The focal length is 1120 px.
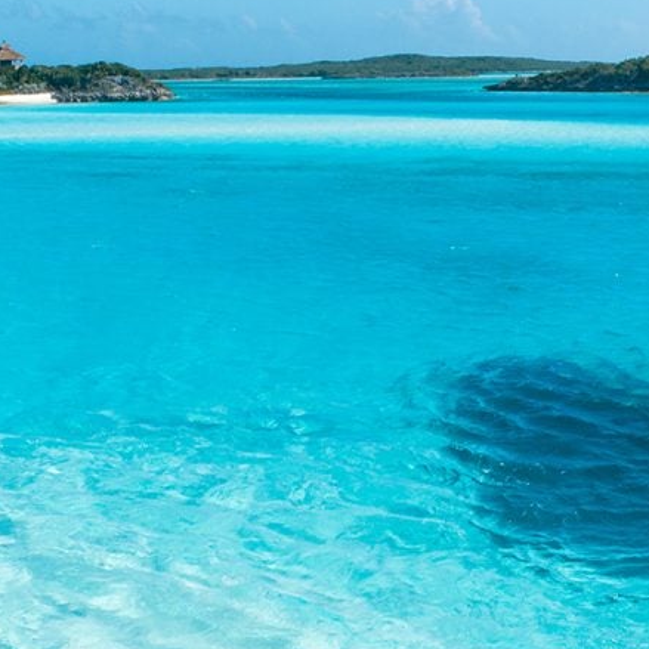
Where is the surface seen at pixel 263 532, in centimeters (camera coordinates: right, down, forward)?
(-66, 228, 1207)

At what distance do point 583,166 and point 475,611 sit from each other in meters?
48.3

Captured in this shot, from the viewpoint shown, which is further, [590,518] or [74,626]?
[590,518]

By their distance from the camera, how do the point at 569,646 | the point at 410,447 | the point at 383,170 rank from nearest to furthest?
the point at 569,646 < the point at 410,447 < the point at 383,170

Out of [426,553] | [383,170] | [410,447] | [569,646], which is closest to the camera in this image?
[569,646]

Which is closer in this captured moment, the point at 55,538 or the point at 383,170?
the point at 55,538

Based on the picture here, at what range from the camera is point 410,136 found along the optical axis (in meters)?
79.8

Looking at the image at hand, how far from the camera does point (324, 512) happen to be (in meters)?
12.7

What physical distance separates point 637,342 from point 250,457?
9.16 m

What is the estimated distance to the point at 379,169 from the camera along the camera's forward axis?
5588 centimetres

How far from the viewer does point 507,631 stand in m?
9.90

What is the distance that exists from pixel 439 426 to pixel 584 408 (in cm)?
231

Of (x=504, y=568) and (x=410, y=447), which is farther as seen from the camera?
(x=410, y=447)

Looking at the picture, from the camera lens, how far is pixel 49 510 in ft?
41.4

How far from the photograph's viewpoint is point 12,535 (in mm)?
11850

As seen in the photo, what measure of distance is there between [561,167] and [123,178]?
20.9 m

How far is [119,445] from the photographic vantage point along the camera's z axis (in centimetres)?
1505

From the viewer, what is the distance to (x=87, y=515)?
12489 mm

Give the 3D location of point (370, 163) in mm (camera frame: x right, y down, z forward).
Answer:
(2323, -8183, 59163)

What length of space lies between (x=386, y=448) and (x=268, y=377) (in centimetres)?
421

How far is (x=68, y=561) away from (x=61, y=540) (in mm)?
572

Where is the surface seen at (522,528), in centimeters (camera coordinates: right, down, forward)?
(216, 223, 1215)

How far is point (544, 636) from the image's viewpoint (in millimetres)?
9817
